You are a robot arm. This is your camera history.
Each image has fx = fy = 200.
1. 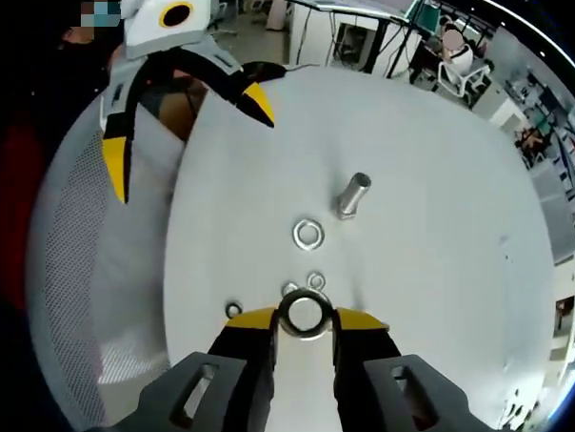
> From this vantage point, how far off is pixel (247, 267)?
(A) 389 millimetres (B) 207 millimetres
B
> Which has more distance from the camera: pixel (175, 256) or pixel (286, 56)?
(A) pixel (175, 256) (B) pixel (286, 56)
B
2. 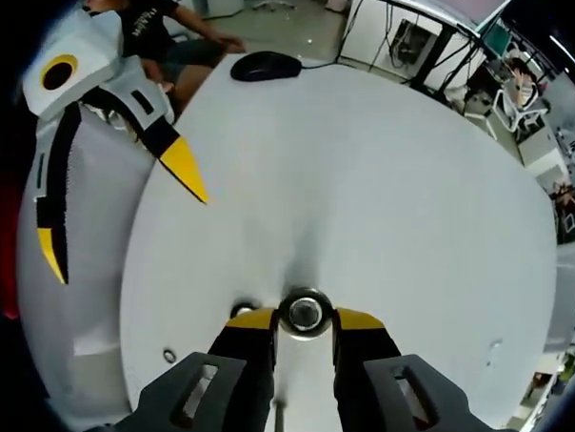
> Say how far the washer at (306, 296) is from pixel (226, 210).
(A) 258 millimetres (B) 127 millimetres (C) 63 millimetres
B
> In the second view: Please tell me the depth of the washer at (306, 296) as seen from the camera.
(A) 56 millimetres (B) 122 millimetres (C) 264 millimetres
B
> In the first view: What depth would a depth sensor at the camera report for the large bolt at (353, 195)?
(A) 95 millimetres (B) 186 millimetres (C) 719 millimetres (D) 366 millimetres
B
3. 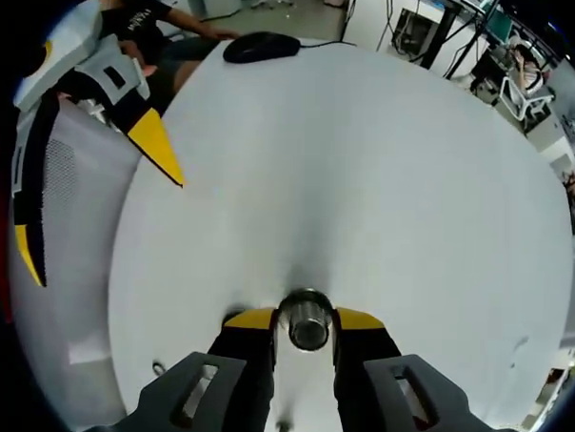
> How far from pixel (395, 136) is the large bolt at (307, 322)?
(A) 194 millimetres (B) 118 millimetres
A
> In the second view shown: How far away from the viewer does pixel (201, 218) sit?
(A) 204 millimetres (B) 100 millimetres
A
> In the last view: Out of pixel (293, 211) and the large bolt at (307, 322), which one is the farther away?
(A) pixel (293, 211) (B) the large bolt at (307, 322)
A
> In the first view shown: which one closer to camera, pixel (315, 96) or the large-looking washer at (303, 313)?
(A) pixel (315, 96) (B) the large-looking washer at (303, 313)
B
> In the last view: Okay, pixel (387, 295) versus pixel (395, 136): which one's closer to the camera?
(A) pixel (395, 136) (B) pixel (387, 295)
B
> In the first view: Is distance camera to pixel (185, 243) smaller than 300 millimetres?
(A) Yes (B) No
A
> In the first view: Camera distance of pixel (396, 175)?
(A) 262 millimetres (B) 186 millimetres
A
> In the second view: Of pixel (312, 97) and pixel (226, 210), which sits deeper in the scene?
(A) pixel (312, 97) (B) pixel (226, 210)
A
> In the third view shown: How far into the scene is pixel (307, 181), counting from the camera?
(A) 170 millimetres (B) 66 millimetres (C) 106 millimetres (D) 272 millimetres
A
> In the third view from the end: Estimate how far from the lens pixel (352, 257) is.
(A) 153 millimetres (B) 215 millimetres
B
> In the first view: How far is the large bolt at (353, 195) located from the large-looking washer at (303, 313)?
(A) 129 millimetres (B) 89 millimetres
A
